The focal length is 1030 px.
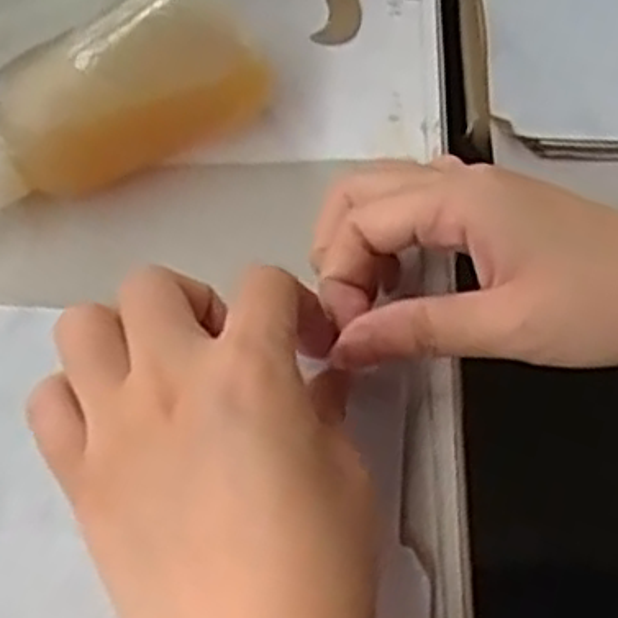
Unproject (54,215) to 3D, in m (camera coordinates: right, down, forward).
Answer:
(-0.099, -0.037, 0.407)

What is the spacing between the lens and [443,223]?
329 mm

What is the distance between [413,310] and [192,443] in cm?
9.1

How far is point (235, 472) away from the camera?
26.8 cm

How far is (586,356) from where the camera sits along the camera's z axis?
0.326 meters

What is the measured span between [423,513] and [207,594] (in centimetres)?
11.0

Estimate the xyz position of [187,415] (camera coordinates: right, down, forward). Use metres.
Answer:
(-0.031, 0.027, 0.279)

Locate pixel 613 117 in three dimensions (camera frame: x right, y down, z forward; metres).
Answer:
(0.135, -0.084, 0.443)

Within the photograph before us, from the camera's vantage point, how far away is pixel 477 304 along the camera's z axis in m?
0.329

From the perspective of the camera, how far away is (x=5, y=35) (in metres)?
0.439

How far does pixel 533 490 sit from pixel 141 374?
23.03 inches

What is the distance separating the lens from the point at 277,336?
11.49 inches

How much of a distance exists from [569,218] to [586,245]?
1.0 cm

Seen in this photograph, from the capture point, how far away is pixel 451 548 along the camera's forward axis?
340 mm

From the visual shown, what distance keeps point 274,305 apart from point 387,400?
0.247 feet

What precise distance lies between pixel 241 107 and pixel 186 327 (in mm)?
135

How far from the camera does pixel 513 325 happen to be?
32.4cm

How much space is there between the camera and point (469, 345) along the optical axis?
0.331 metres
